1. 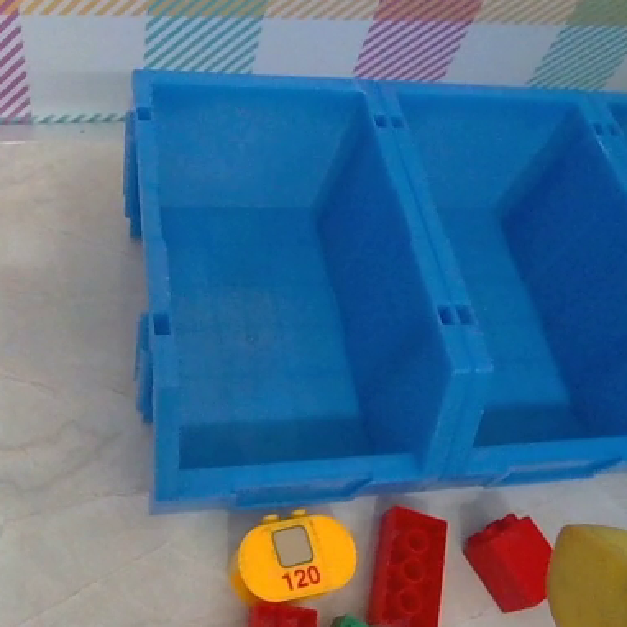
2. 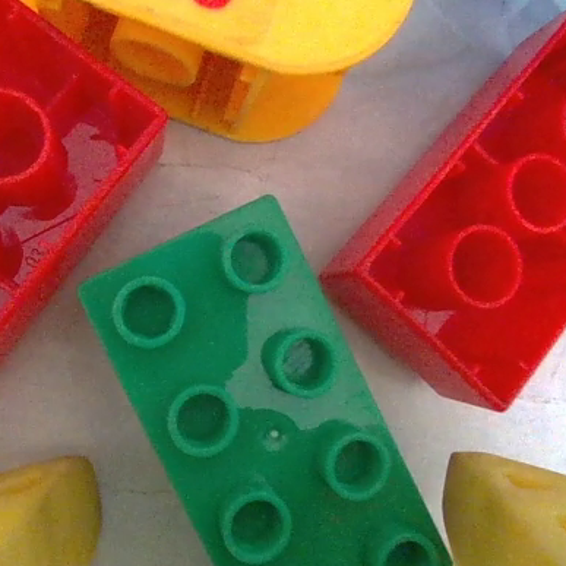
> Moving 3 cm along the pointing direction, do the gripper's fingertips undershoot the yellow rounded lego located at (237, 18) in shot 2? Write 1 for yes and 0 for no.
0
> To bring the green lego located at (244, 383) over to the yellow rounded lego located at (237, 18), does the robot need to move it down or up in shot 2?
Up.
